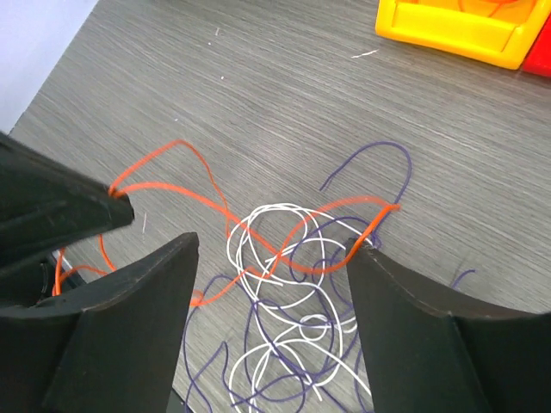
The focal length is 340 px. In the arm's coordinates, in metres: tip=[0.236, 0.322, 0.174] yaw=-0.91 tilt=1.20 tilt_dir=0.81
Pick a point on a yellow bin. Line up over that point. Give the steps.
Yellow bin: at (494, 33)
Going straight down, the gripper lands at: (341, 276)
Gap right in the picture ≈ 0.134 m
Gap up in the picture ≈ 0.169 m
Picture right, in the arm's axes = (cos(yaw), sin(yaw)) = (cos(-0.91), sin(-0.91)) = (0.614, -0.790)
Picture up, in the arm's axes = (-sin(yaw), cos(yaw)) = (0.790, 0.614)
Move = gap right * picture right + gap up * picture up = 0.134 * (0.614, -0.790) + 0.169 * (0.790, 0.614) = (0.216, -0.002) m
Goal = tip + move = (0.236, 0.322) + (0.216, -0.002) = (0.452, 0.320) m
Distance to move = sqrt(0.216^2 + (-0.002)^2) = 0.216 m
Lined up before the move (within 0.02 m)? 0.216 >= 0.02, so no
